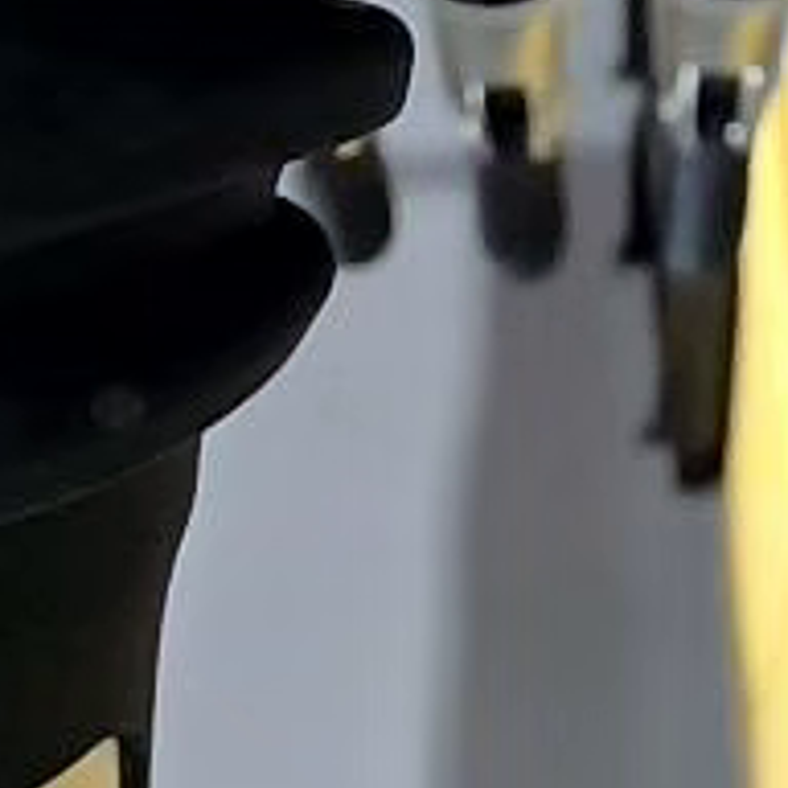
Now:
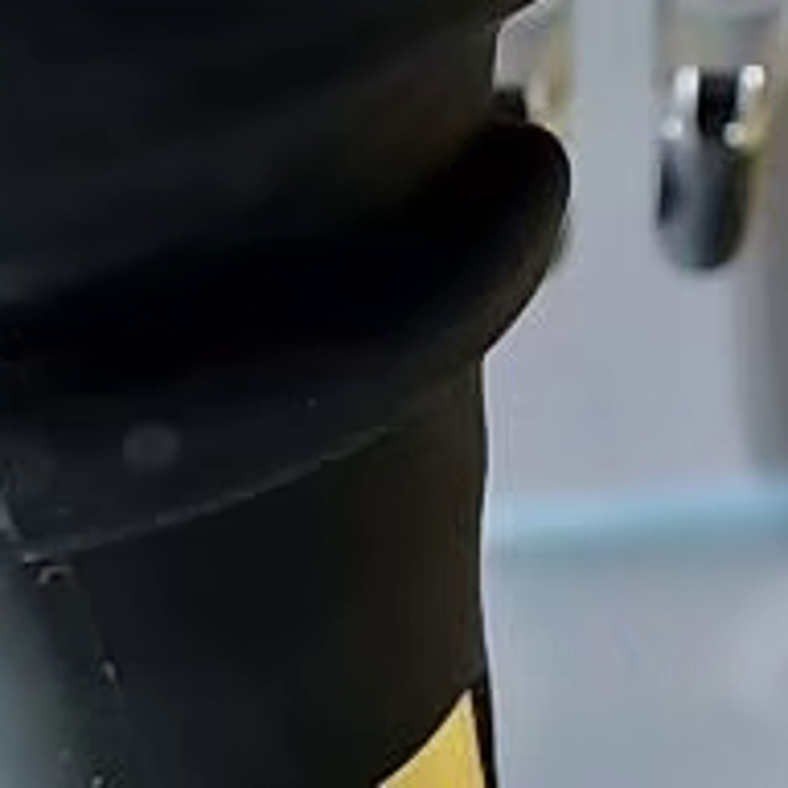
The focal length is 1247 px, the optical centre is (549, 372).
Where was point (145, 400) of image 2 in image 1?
on the gripper
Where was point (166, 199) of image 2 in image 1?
on the gripper
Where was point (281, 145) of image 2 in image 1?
on the gripper
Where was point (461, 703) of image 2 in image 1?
on the gripper
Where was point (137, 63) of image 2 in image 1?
on the gripper
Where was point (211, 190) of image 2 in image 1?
on the gripper
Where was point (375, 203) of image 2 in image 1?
on the gripper
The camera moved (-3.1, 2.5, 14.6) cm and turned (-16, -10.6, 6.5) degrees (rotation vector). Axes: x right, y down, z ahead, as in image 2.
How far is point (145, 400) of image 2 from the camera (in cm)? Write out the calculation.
Match in image 1: it moves with the camera, so can't triangulate
Depth by eye ≈ 6.6 cm
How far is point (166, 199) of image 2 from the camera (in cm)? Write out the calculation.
Match in image 1: it moves with the camera, so can't triangulate
Depth by eye ≈ 6.3 cm
